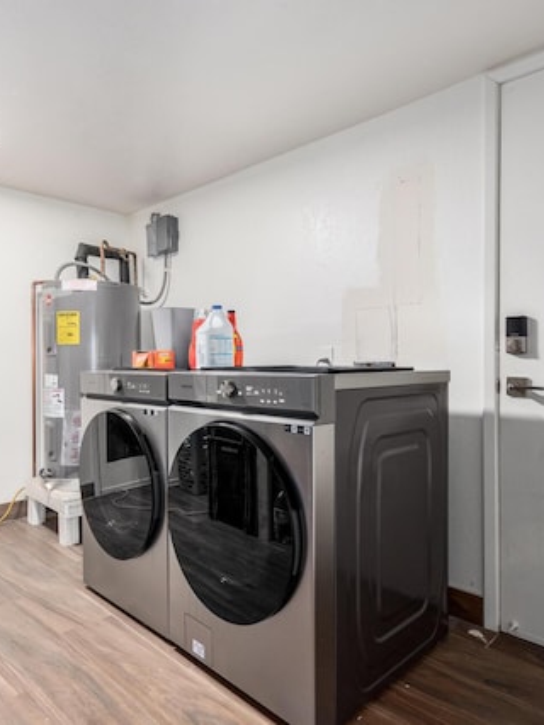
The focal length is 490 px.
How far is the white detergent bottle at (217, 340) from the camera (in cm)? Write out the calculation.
Edge pixels: (215, 305), (215, 369)
Actual size ≈ 24.0 cm
Size in pixels = 369 − 305 = 64 px
Distance from the camera = focal length × actual size / size in pixels = 490 × 24.0 / 64 = 183.8 cm
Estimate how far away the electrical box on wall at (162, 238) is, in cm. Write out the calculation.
Edge pixels: (159, 212), (159, 258)
Actual size ≈ 29.9 cm
Size in pixels = 258 − 212 = 46 px
Distance from the camera = focal length × actual size / size in pixels = 490 × 29.9 / 46 = 318.5 cm
